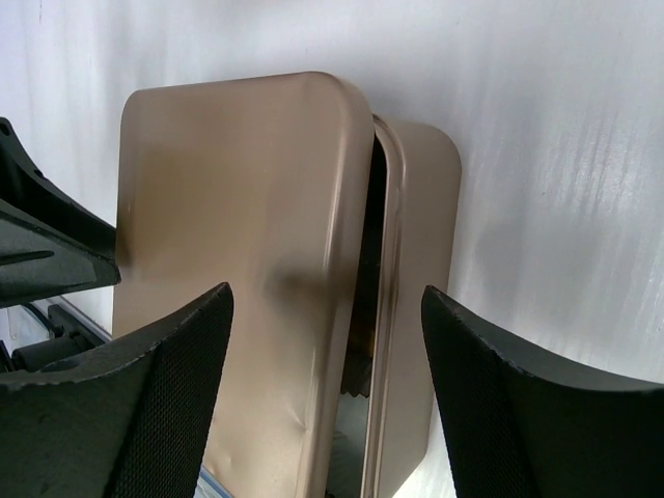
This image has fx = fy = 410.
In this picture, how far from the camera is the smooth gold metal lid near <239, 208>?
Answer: About 6.5 in.
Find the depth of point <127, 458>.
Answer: About 3.0 in.
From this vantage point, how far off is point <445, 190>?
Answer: About 6.6 in.
